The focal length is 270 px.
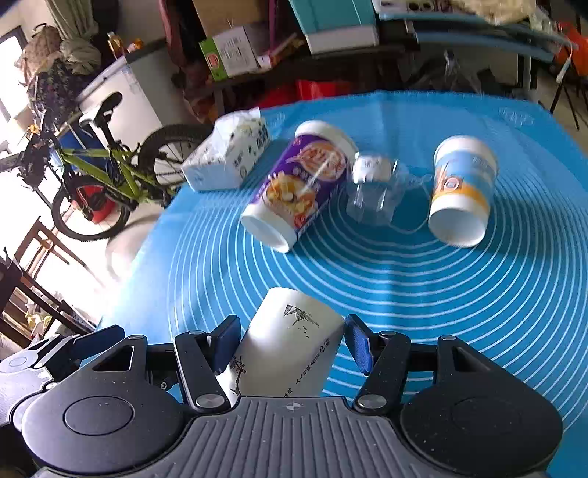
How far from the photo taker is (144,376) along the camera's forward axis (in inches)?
2.49

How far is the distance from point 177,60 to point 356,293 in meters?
1.331

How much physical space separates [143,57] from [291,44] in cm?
70.7

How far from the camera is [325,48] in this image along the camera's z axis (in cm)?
78.7

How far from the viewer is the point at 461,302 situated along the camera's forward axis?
0.179 meters

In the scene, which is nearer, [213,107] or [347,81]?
[347,81]

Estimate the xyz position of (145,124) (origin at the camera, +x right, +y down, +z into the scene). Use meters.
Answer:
(-0.746, -0.672, 1.116)

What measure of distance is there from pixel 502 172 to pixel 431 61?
2.536ft

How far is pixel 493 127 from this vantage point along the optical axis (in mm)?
300

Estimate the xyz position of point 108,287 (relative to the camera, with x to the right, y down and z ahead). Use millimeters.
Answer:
(-906, 142, 1120)

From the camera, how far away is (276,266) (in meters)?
0.253

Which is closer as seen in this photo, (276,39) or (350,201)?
(350,201)

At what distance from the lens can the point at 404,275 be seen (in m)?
0.208

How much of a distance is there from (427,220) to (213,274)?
0.216 m

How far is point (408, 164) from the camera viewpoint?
11.59 inches

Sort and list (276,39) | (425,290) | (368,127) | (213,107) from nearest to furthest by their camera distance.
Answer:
1. (425,290)
2. (368,127)
3. (276,39)
4. (213,107)

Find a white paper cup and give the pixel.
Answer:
(290, 342)

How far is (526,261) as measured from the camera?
0.573 feet
